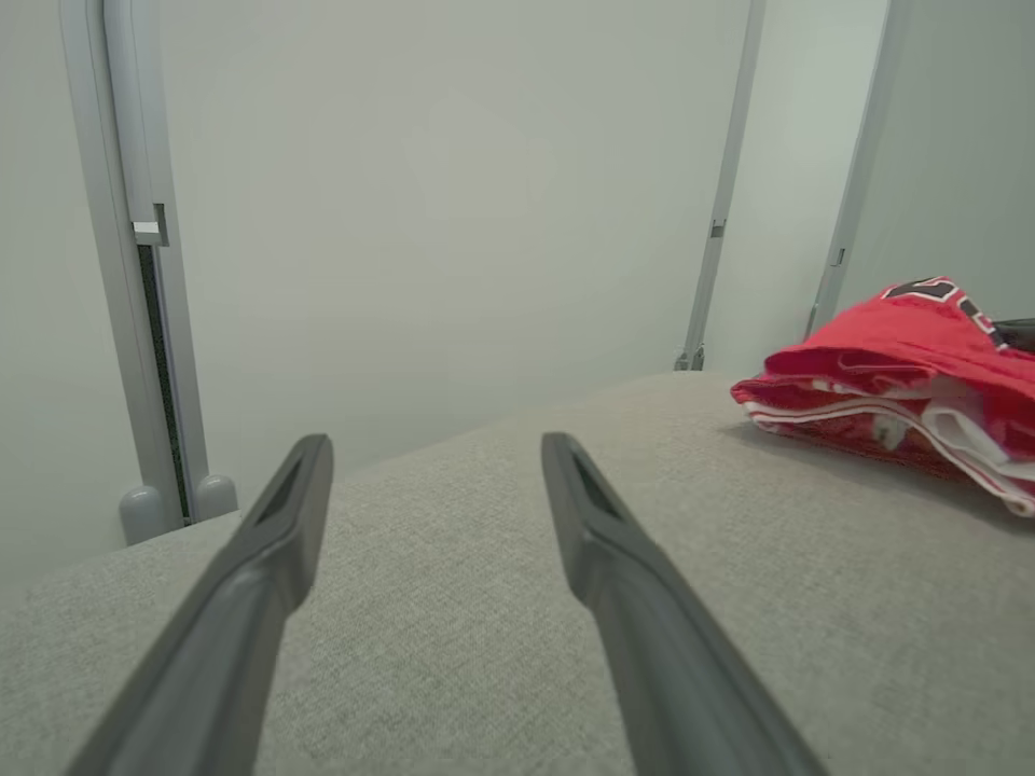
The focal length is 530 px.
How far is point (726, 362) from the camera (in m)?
1.267
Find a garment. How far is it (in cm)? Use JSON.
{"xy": [906, 386], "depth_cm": 28.1}
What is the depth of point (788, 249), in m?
1.161
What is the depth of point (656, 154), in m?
0.878
